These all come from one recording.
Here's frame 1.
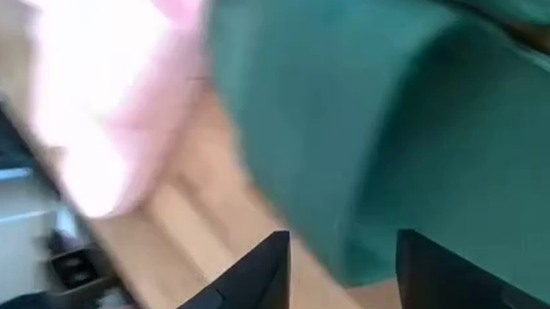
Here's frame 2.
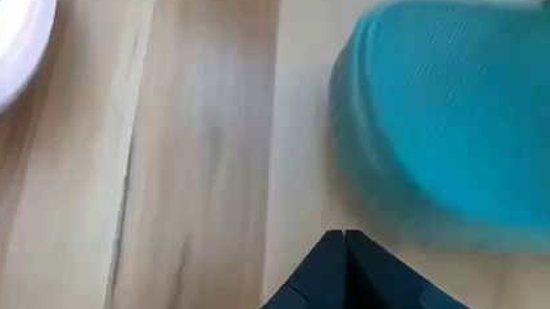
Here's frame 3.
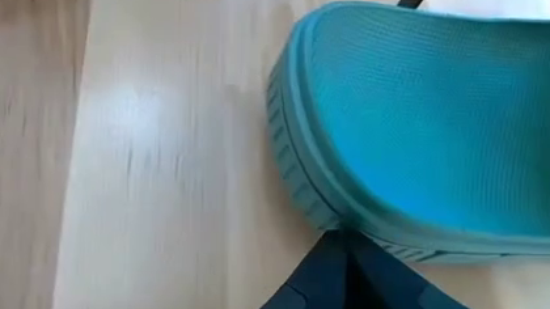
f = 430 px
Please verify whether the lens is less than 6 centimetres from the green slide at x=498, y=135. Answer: no
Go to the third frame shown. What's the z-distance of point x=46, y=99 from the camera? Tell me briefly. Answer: It's about 13.5 centimetres away.
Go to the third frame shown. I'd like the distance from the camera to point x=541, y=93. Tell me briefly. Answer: Point x=541, y=93 sits about 14.2 centimetres away.
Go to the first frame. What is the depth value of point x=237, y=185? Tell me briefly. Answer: 26.8 centimetres, roughly.
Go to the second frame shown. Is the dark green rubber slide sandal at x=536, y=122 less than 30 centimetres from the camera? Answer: yes
